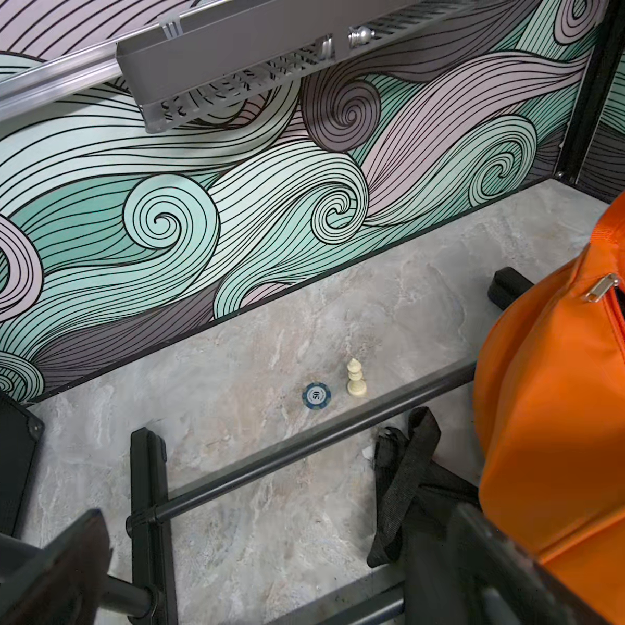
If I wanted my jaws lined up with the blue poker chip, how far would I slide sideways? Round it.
right by 6 cm
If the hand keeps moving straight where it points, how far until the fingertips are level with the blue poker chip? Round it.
around 33 cm
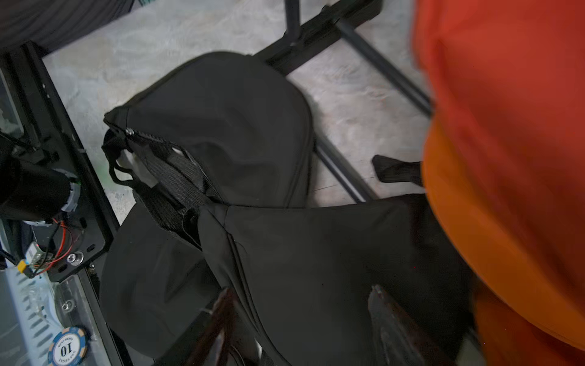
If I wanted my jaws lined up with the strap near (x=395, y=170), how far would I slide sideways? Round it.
right by 13 cm
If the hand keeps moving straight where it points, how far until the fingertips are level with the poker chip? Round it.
around 6 cm
